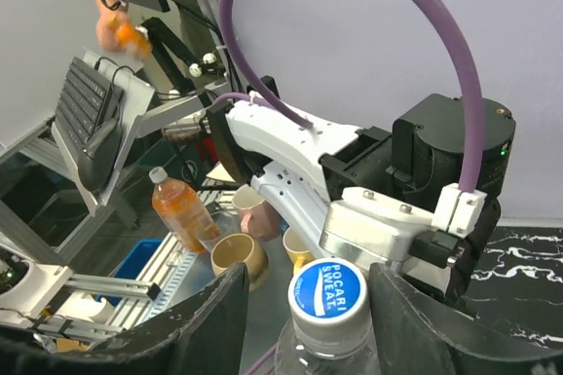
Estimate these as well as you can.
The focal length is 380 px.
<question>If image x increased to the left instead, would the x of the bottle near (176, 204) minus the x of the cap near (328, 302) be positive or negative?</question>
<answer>Positive.</answer>
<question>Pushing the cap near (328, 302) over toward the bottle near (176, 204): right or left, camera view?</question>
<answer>Left.</answer>
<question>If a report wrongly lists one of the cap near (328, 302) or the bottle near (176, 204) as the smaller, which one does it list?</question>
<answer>The bottle.</answer>
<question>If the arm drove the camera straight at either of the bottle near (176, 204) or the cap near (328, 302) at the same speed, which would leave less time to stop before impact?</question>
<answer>The cap.</answer>
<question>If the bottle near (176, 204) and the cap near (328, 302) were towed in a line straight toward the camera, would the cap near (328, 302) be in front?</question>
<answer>Yes.</answer>
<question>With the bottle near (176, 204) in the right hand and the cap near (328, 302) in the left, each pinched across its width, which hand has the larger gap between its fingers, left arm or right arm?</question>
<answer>Right arm.</answer>
